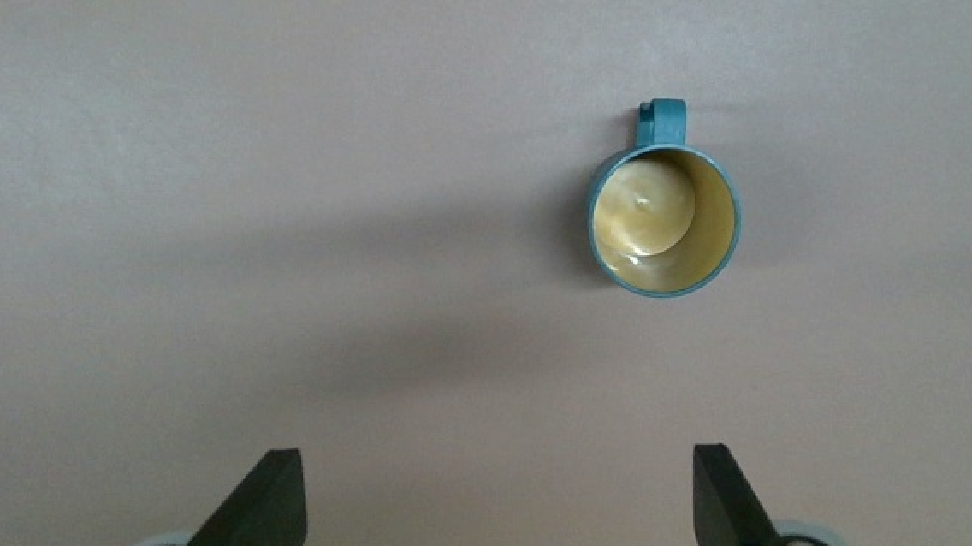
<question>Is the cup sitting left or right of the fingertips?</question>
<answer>Right</answer>
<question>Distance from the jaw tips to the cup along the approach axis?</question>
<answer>About 27.9 centimetres</answer>
